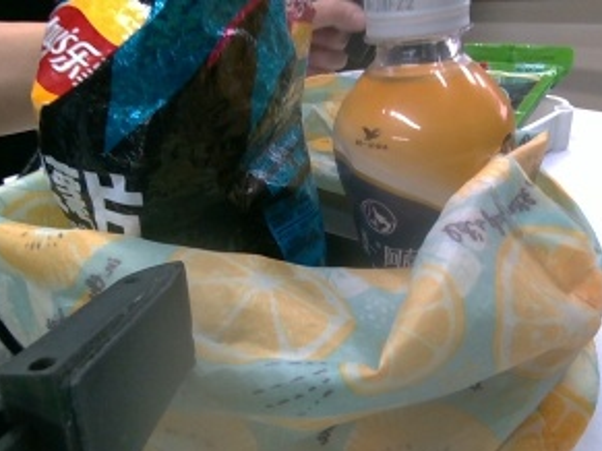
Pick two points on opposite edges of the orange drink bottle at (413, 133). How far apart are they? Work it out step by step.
Physical size ≈ 5.4 cm
Edges: (336, 133), (512, 133)
Size in pixels = 512 − 336 = 176 px
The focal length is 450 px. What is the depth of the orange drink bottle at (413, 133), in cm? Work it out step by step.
Distance = focal length × physical size / size in pixels = 450 × 5.4 / 176 = 13.8 cm
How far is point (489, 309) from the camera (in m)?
0.100
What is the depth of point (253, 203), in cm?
14.2
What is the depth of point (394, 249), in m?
0.151
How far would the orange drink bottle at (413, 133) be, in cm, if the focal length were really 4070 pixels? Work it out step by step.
Distance = focal length × physical size / size in pixels = 4070 × 5.4 / 176 = 124.9 cm
